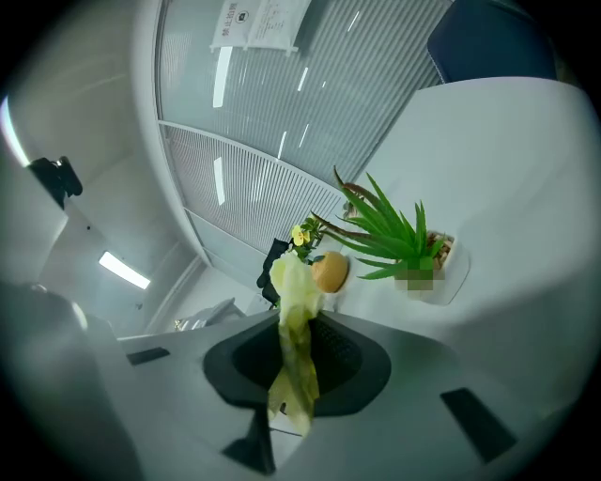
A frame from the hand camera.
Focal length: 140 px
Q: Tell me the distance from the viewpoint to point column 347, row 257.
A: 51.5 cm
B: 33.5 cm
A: B: 33.5 cm
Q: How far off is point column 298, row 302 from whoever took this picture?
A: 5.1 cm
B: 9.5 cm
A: B: 9.5 cm
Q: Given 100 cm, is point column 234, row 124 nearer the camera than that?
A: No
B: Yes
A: B: Yes
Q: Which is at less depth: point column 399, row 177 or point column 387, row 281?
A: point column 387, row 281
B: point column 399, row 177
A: A: point column 387, row 281
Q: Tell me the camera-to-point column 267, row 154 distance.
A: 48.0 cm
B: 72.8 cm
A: B: 72.8 cm
